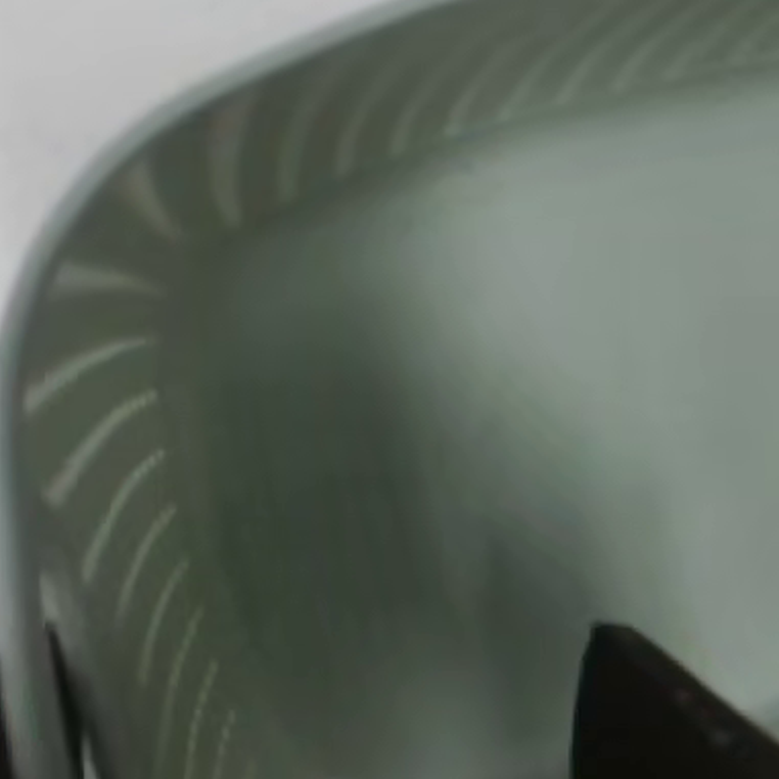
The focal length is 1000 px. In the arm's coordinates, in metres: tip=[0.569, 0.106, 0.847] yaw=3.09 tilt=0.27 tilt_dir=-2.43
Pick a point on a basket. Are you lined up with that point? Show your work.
Basket: pixel (512, 383)
Spot straight below the gripper: (245, 529)
Error right in the image ≈ 0.054 m
Error up in the image ≈ 0.028 m
Image right, in the arm's axes = (cos(yaw), sin(yaw)) = (cos(3.09), sin(3.09)) = (-0.999, 0.052)
Image up, in the arm's axes = (-sin(yaw), cos(yaw)) = (-0.052, -0.999)
Move = error right × image right + error up × image up = 0.054 × (-0.999, 0.052) + 0.028 × (-0.052, -0.999) = (-0.055, -0.025) m
Target = tip + move = (0.569, 0.106) + (-0.055, -0.025) = (0.514, 0.081) m
Length of the move = √((-0.055)² + (-0.025)²) = 0.060 m
Lined up (within 0.02 m)? 0.060 ≥ 0.02, so no
